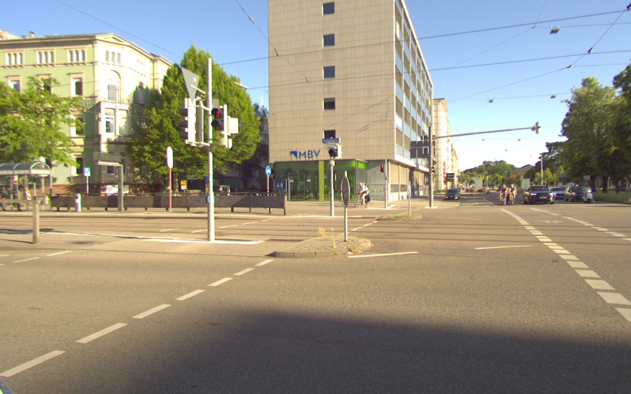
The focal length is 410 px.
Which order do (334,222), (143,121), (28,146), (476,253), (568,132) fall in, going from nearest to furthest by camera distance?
(476,253), (334,222), (28,146), (143,121), (568,132)

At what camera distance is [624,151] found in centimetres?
5307

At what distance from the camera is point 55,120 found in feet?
123

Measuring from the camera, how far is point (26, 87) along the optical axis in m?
42.3

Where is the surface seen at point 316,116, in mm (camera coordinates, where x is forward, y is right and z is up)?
(43864, 99, 8328)

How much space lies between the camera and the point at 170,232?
14.0 meters

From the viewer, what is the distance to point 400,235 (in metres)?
11.7

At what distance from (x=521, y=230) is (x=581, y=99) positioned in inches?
2682

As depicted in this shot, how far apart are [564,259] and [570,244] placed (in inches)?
101

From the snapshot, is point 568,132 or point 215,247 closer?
point 215,247

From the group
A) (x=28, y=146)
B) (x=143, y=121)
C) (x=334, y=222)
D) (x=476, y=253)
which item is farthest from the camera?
(x=143, y=121)

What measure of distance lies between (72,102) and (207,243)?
35917mm

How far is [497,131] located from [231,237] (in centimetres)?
2609

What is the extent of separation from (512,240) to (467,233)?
5.81ft

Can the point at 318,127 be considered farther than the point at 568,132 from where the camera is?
No

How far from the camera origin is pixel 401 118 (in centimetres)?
4792

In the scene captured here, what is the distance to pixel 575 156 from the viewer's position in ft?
247

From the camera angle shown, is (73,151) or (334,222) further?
(73,151)

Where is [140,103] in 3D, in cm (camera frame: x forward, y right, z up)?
(4602, -1937, 1011)

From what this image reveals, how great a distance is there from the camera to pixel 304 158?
4449 cm

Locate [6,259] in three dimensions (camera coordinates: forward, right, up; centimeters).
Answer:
(895, -653, -128)

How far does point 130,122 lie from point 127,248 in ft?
120

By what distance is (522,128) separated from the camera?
101ft
